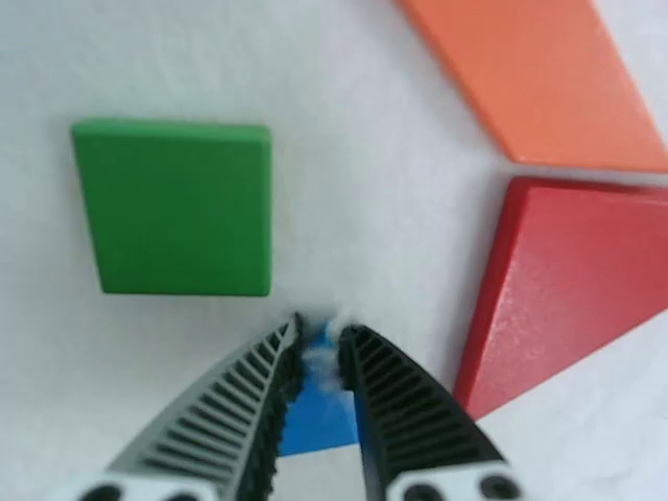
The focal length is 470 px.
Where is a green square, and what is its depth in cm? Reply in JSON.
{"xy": [179, 207], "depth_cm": 9.8}
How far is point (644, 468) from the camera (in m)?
0.15
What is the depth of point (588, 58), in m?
0.09
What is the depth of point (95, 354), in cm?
12.2
